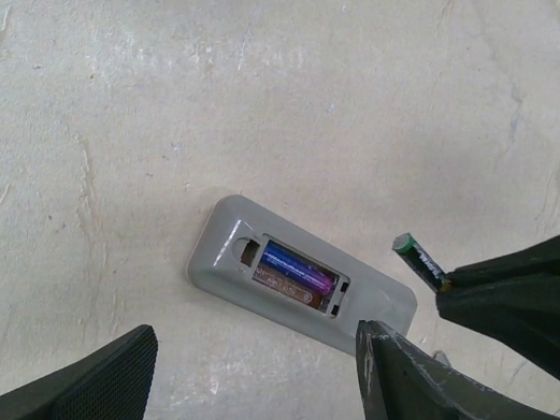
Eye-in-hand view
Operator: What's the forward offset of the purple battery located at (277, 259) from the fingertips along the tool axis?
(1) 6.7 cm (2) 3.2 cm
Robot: 1
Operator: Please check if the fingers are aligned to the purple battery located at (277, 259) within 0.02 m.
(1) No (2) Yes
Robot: 1
